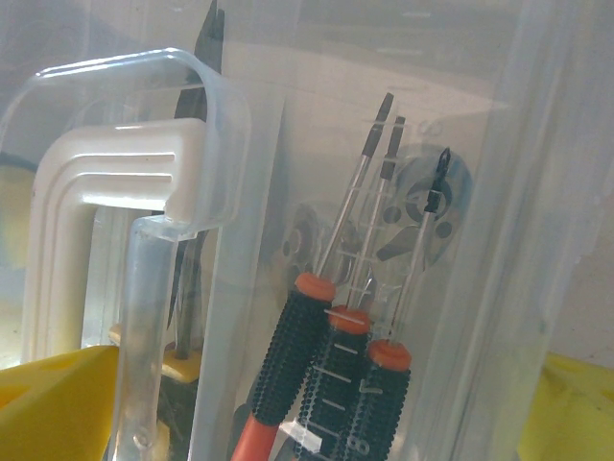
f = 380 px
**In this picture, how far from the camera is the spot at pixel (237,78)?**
20.5 cm.

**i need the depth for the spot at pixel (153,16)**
22.7 cm.

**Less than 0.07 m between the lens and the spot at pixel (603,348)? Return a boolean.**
False

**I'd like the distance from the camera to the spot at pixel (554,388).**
7.4 cm.

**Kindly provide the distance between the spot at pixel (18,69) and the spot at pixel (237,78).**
19.9 cm.

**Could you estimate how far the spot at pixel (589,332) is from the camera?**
14.7 cm.

